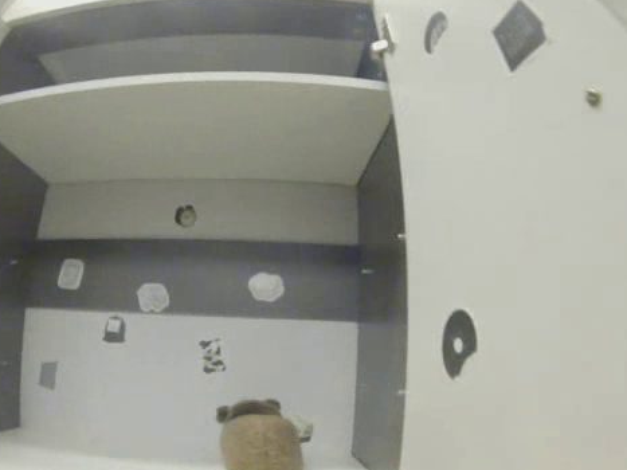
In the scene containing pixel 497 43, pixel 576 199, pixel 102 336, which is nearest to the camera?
pixel 576 199

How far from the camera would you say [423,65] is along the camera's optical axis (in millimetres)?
309

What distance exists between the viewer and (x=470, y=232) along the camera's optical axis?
231mm

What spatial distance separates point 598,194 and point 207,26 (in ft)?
1.774

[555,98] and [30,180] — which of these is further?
[30,180]

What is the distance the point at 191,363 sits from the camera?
531mm

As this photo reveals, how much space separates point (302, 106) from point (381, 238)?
0.186 metres

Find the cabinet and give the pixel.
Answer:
(192, 278)

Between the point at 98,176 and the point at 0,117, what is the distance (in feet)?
0.693

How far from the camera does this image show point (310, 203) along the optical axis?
0.639 meters

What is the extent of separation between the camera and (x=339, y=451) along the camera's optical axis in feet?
1.661

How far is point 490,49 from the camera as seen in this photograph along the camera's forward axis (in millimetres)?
205

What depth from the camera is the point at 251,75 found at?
0.417 m

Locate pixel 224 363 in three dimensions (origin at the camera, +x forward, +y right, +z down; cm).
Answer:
(53.6, -11.7, 19.1)

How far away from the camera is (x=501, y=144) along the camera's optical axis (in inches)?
7.94

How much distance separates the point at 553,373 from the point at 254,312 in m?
0.465

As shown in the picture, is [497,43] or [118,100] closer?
[497,43]

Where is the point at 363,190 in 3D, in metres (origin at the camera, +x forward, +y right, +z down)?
(0.606, 0.070, -0.074)
